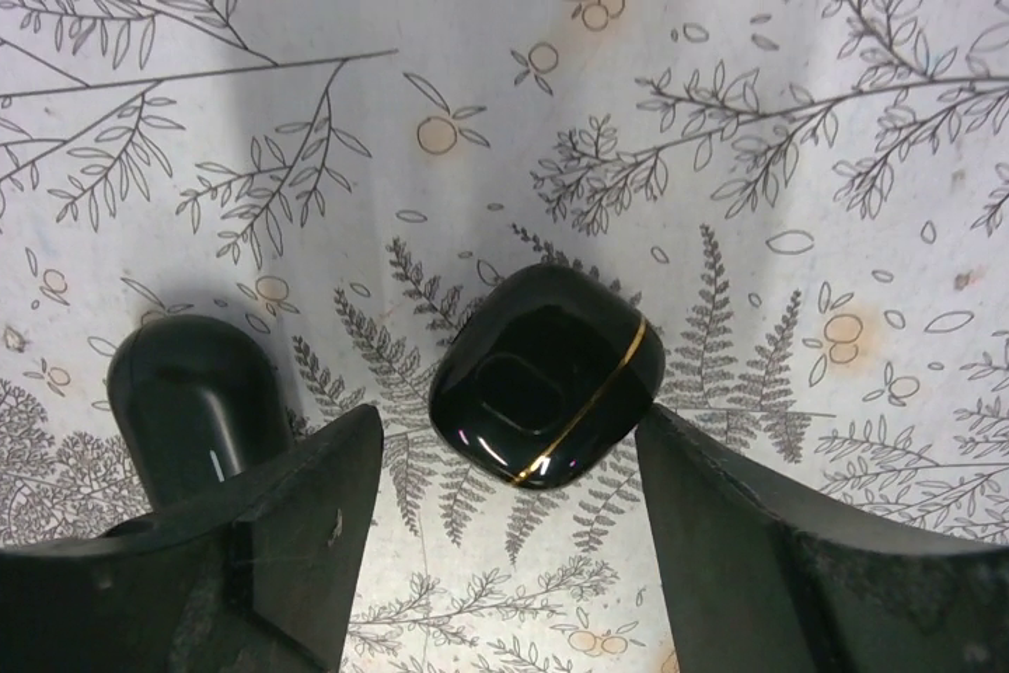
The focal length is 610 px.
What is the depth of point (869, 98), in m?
0.124
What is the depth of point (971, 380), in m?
0.150
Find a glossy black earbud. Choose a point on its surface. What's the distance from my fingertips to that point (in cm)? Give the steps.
Where the fingertips would meet: at (508, 418), depth ≈ 14.9 cm
Glossy black earbud: at (548, 375), depth ≈ 13.0 cm
Forward = object depth − fingertip depth = 13.0 − 14.9 = -1.9 cm
Right of the fingertips ≈ 0.9 cm
Down from the fingertips ≈ -1.2 cm
Total distance = √(forward² + right² + down²) = √((-1.9)² + 0.9² + (-1.2)²) = 2.4 cm
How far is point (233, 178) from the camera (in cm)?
13.8
